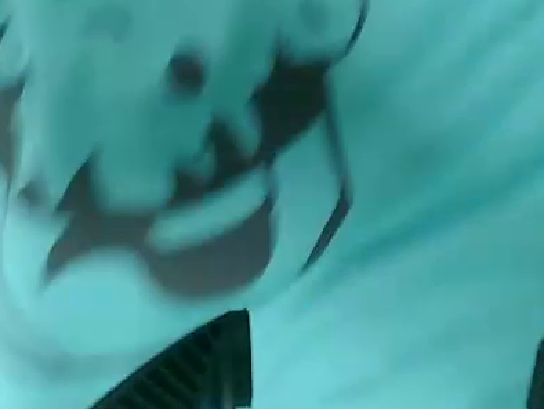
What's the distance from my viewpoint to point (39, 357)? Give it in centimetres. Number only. 26.5
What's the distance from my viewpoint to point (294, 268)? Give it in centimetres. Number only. 23.2
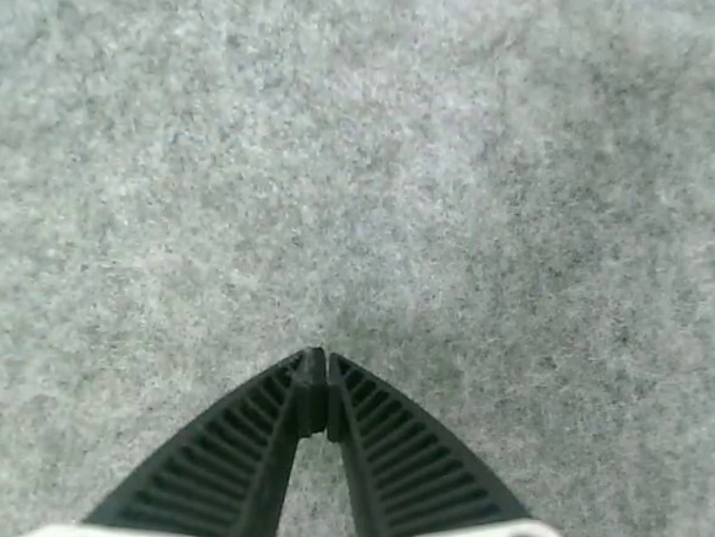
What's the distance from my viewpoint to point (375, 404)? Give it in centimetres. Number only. 10.9
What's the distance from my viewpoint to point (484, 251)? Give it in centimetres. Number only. 14.0
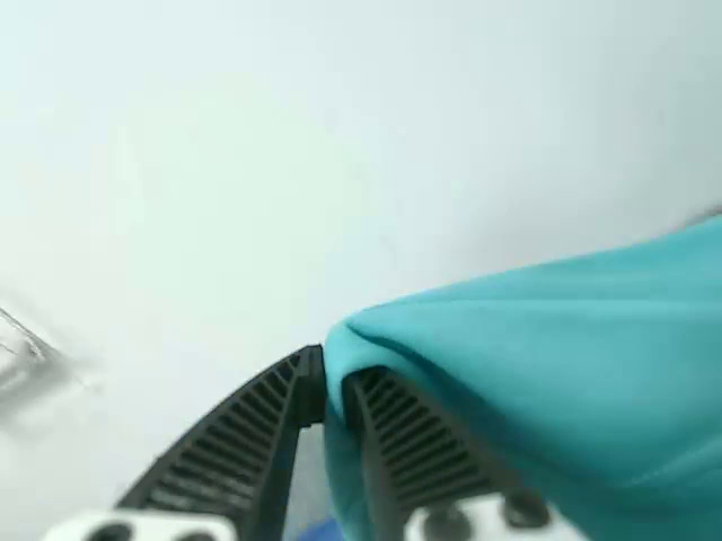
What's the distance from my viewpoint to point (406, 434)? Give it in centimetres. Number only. 9.9
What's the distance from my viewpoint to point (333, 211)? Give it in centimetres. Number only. 48.5
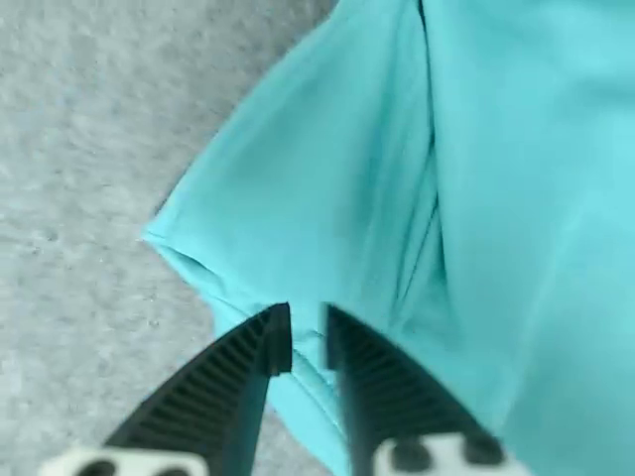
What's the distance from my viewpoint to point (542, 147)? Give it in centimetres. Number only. 15.7
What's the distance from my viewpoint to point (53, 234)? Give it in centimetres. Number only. 21.6
